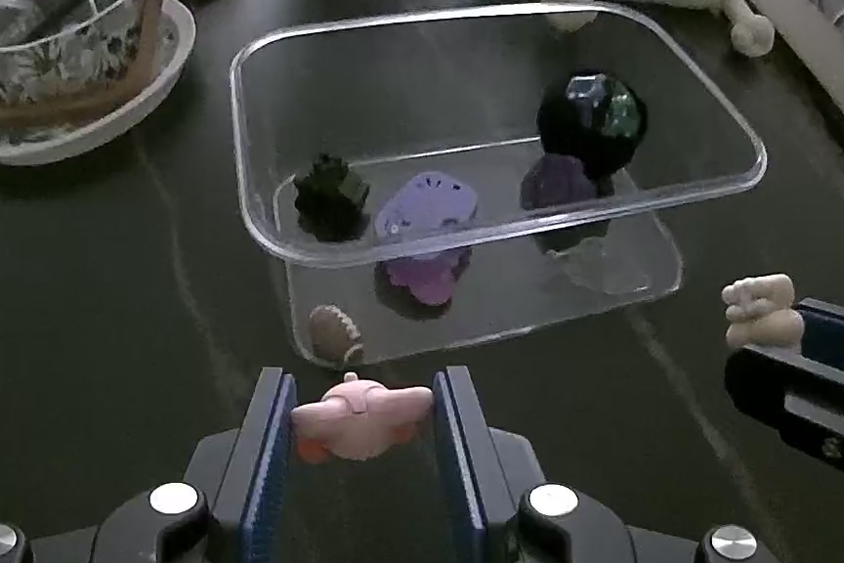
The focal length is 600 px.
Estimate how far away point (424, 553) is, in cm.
21.9
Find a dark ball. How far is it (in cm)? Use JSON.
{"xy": [593, 119], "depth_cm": 30.6}
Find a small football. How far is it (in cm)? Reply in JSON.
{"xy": [337, 331], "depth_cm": 26.5}
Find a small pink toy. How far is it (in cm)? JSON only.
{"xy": [358, 417], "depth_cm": 11.6}
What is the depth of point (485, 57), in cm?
32.6
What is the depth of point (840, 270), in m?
0.299
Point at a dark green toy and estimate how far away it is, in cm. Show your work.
Position in the image: (329, 188)
Edges: (296, 195), (366, 200)
Apparent size = √((366 - 296)² + (200 - 195)²) = 70 px
Real size ≈ 3.8 cm
Distance = focal length × real size / apparent size = 600 × 3.8 / 70 = 32.6 cm
